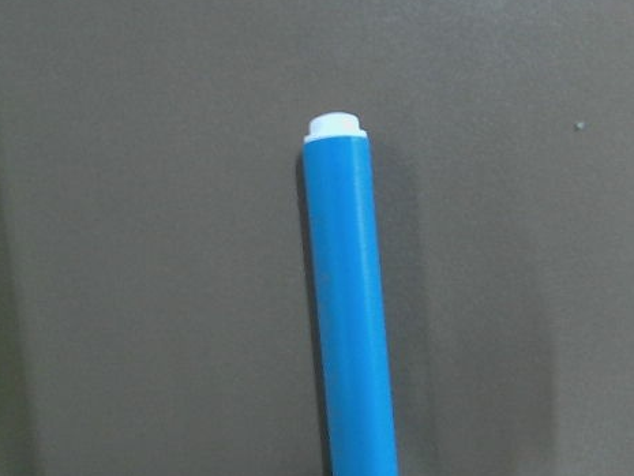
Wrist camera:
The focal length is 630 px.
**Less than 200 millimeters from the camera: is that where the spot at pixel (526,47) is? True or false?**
True

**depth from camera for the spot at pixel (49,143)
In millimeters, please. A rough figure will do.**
It's roughly 151 millimeters from the lens.

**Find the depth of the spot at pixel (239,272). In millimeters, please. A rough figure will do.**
152 millimeters, roughly.

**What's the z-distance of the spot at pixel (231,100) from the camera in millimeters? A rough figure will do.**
Close to 151 millimeters.

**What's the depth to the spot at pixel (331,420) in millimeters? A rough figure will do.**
142 millimeters or so.

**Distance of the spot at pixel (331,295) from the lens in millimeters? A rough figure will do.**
It's about 139 millimeters away.

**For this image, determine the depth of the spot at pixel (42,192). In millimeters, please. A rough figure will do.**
Estimated at 151 millimeters.

